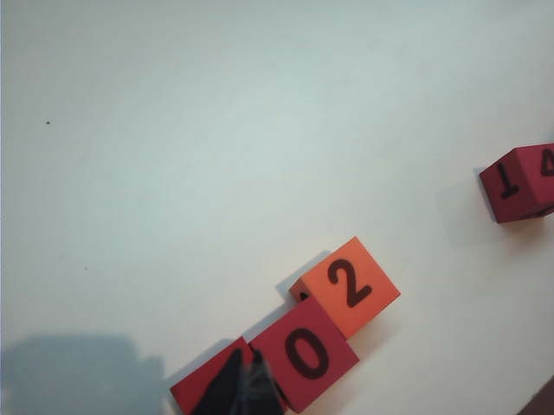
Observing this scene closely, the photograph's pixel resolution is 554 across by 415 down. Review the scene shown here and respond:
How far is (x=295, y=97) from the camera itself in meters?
0.374

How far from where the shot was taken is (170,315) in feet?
0.951

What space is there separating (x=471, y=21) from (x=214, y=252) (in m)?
0.385

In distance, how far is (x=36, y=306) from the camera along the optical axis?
28.0 centimetres

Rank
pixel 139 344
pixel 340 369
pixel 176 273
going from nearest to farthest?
pixel 340 369
pixel 139 344
pixel 176 273

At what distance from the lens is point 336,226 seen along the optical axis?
332mm

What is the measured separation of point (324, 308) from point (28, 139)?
0.894 feet

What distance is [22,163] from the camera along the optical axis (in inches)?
12.39

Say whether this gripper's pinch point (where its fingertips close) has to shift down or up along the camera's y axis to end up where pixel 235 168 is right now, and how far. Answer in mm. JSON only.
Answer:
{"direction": "up", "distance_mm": 73}

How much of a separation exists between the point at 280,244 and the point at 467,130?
0.220m

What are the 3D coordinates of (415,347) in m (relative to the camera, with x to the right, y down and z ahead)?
(0.101, 0.107, 0.305)

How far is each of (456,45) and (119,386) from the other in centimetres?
45.0

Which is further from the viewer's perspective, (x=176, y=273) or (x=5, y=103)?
(x=5, y=103)

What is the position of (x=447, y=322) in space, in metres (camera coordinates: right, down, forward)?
(0.130, 0.091, 0.315)

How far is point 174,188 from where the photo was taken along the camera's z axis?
1.065 feet

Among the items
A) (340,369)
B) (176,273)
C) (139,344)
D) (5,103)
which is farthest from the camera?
(5,103)

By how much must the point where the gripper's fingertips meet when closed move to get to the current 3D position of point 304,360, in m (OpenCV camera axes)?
(0.021, 0.055, 0.148)

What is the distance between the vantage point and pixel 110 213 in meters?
0.310

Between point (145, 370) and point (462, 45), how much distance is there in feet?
1.434

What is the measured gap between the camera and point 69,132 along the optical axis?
1.081 feet

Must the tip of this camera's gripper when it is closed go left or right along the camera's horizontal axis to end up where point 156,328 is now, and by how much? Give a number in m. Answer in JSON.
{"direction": "left", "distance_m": 0.083}

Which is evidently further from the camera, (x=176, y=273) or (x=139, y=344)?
(x=176, y=273)

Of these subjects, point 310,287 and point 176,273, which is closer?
point 310,287

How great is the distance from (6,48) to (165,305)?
27.4cm

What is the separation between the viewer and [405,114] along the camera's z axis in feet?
1.261

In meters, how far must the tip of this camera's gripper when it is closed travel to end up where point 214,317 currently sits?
0.207

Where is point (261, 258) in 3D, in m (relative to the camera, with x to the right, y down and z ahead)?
(-0.018, 0.040, 0.314)
